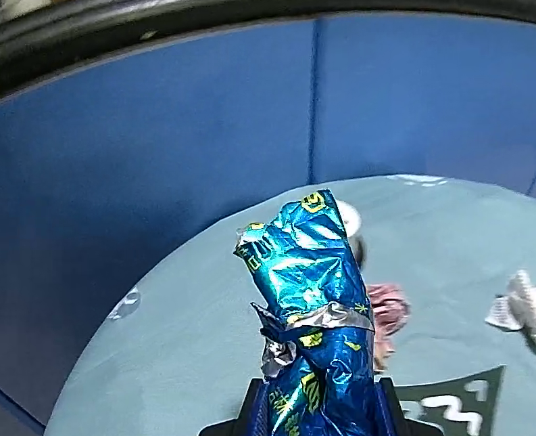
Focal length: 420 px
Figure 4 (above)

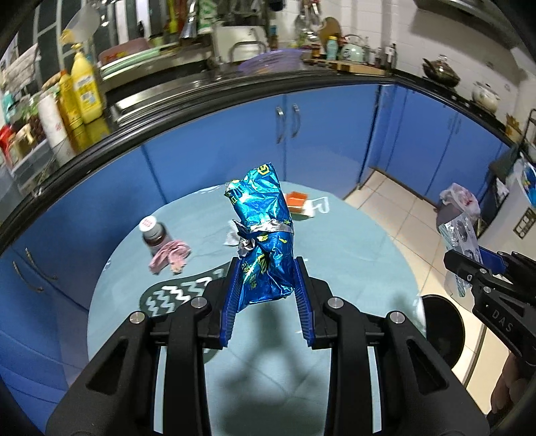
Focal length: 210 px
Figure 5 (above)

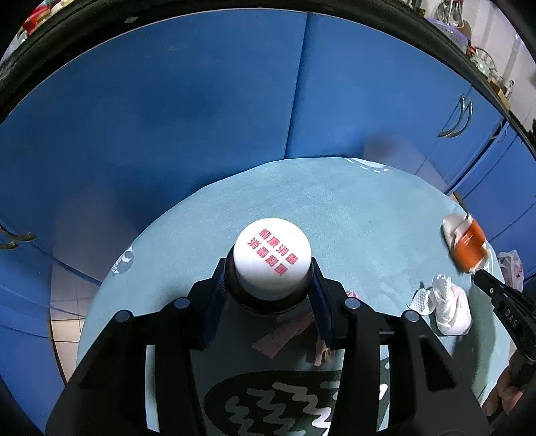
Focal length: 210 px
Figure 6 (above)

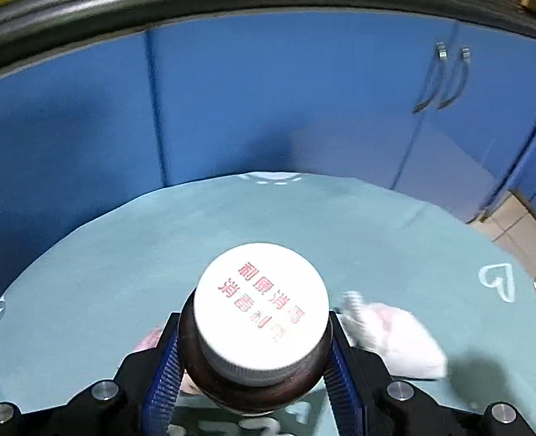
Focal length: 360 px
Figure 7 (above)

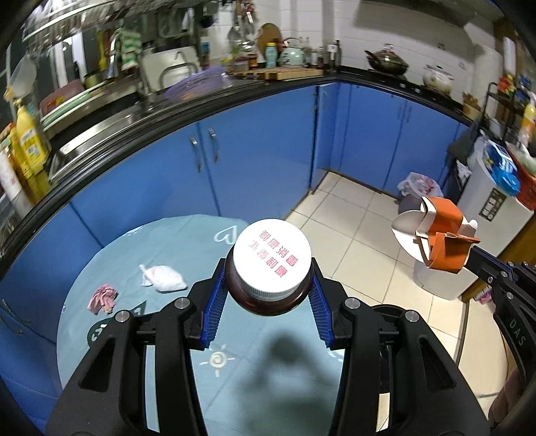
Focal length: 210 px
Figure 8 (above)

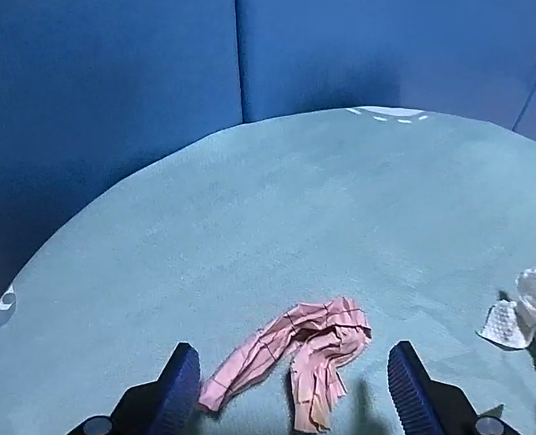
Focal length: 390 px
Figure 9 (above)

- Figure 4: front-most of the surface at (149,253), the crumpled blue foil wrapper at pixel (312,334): The crumpled blue foil wrapper at pixel (312,334)
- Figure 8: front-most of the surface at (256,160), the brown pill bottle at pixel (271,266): The brown pill bottle at pixel (271,266)
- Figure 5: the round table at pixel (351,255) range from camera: 0.309 meters
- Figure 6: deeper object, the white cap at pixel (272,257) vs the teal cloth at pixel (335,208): The teal cloth
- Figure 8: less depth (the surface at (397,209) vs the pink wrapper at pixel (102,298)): The pink wrapper at pixel (102,298)
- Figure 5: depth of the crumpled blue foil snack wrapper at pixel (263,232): 0.115 meters
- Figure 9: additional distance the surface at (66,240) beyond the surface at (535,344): 0.045 meters
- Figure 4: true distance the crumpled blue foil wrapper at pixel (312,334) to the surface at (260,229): 0.036 meters
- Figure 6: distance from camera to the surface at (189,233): 0.158 meters
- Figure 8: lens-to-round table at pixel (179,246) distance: 0.377 meters
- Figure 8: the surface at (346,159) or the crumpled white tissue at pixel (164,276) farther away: The surface at (346,159)
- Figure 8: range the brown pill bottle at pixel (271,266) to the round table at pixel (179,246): 0.339 meters
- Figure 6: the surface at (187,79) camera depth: 0.107 meters
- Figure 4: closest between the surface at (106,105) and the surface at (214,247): The surface at (106,105)
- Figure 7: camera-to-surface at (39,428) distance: 0.061 meters
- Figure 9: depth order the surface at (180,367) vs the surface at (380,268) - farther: The surface at (380,268)
